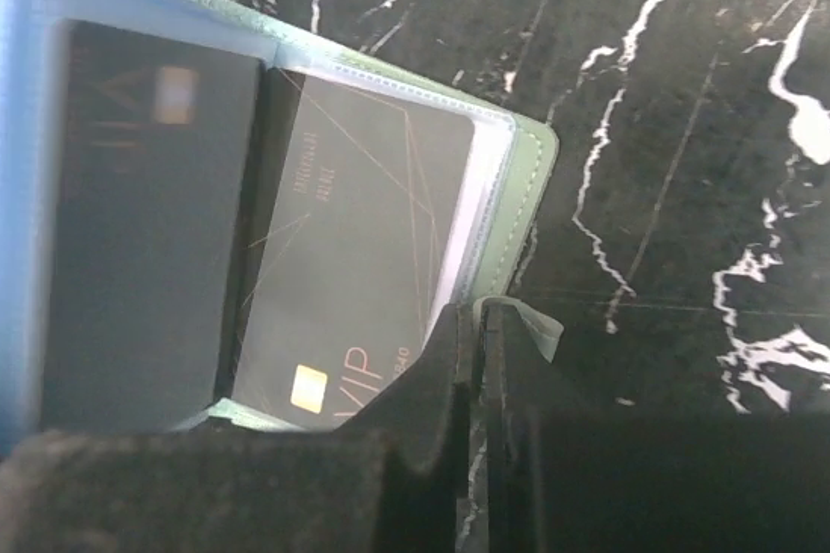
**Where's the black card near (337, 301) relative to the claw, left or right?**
left

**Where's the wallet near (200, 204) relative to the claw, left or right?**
left

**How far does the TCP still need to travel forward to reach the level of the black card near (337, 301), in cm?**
1.0

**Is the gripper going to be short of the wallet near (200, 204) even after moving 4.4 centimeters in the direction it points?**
no

